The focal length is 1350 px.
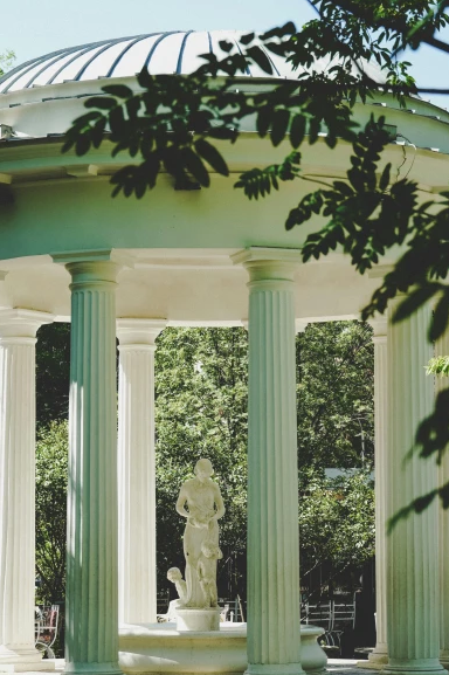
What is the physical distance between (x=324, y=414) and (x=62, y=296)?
2192 cm

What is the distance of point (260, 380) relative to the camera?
25.2 meters

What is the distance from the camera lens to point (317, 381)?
5242 cm

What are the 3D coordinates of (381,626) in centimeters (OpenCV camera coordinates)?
(373, 685, 3186)

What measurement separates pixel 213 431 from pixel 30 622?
18954 mm

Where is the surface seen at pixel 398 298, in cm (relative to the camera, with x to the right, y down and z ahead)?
(346, -77, 2694)

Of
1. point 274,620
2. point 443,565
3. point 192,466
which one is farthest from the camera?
point 192,466

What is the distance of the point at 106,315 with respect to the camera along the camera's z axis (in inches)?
1000

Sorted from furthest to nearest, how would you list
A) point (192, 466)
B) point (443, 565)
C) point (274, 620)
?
point (192, 466) > point (443, 565) > point (274, 620)

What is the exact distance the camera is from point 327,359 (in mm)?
52947

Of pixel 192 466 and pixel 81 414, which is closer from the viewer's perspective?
pixel 81 414

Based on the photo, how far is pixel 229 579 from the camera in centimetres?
5299

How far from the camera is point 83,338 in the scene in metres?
25.4

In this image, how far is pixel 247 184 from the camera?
35.0 ft

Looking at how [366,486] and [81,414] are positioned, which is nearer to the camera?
[81,414]

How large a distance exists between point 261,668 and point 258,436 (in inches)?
166

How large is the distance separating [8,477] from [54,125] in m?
9.42

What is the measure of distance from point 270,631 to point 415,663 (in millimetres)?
3201

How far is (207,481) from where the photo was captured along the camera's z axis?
2989 centimetres

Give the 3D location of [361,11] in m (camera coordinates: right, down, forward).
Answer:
(0.93, -2.21, 9.17)

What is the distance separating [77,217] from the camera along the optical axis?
25.4 meters

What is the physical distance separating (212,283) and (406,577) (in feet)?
30.0
